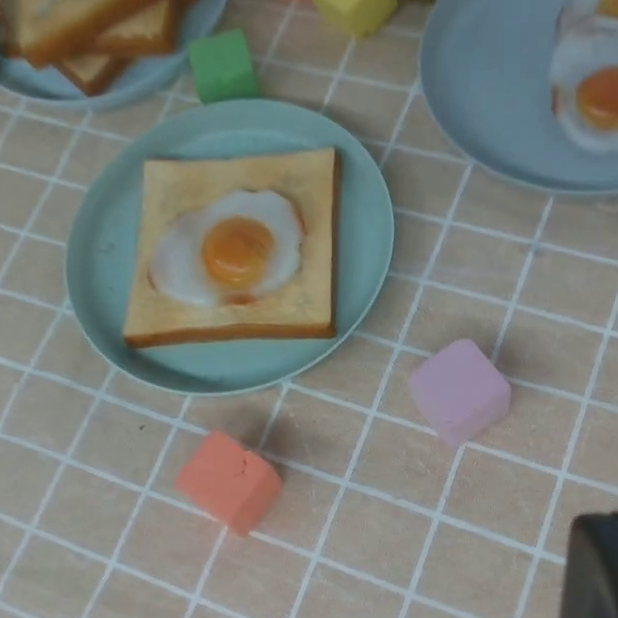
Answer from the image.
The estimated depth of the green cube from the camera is 53.7 centimetres.
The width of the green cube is 3.5 centimetres.
